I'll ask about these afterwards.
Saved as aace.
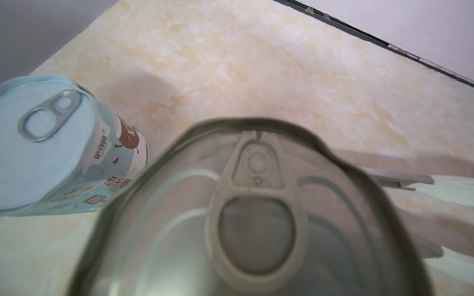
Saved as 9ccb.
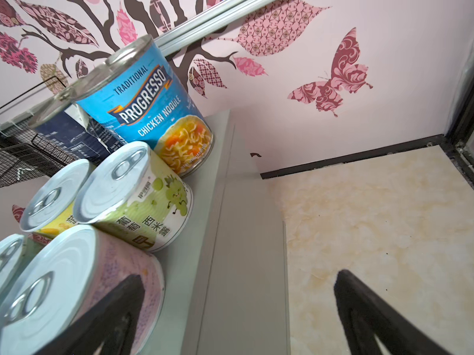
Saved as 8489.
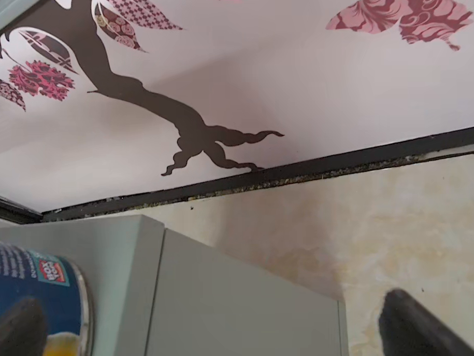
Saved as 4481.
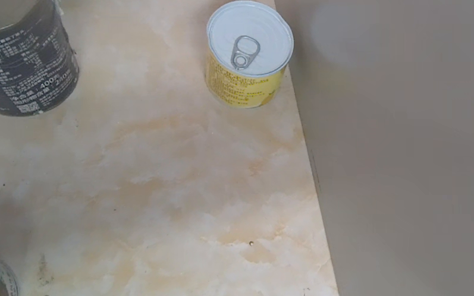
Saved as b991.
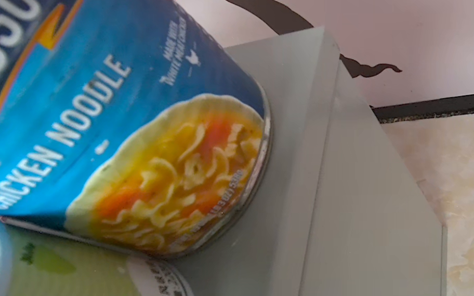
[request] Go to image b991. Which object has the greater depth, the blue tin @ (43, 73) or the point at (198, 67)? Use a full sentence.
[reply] From the camera's viewpoint, the farther of the blue tin @ (43, 73) and the point at (198, 67) is the point at (198, 67).
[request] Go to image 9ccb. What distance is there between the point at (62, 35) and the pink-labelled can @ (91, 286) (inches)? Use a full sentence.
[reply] The pink-labelled can @ (91, 286) lies at a distance from the point at (62, 35) of about 20.5 in.
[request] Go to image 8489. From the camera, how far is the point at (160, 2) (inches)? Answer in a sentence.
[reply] The distance from the camera to the point at (160, 2) comes out to 12.5 in.
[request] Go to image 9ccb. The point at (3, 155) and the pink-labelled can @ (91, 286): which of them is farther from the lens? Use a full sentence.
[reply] Of the point at (3, 155) and the pink-labelled can @ (91, 286), the one farther from the camera is the point at (3, 155).
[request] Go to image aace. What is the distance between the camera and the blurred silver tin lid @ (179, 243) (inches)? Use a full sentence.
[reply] The z-distance from the camera to the blurred silver tin lid @ (179, 243) is 3.2 in.
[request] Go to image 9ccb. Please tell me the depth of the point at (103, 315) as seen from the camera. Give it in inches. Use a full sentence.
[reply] Along the camera's viewing axis, the point at (103, 315) is 2.8 in out.
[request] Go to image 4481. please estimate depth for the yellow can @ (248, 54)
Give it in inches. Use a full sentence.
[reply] The range from the camera to the yellow can @ (248, 54) is 14.0 in.
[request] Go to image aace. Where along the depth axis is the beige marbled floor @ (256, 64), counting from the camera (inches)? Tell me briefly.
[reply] The beige marbled floor @ (256, 64) sits 7.4 in from the camera.
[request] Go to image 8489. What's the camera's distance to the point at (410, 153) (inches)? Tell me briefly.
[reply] The point at (410, 153) sits 19.0 in from the camera.
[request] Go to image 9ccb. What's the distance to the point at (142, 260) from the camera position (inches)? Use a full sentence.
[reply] The range from the camera to the point at (142, 260) is 6.1 in.
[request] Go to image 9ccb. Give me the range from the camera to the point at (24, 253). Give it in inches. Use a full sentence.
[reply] The camera is separated from the point at (24, 253) by 6.2 in.
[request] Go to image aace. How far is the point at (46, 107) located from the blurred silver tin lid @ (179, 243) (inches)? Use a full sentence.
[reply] As the crow flies, the point at (46, 107) to the blurred silver tin lid @ (179, 243) is 4.0 in.
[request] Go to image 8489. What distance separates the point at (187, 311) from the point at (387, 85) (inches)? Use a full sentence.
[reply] Taking depth into account, the point at (187, 311) and the point at (387, 85) are 13.5 in apart.
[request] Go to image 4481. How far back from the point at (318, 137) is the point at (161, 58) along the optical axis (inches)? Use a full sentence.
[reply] With the point at (318, 137) set to zero depth, the point at (161, 58) sits at 2.3 in.
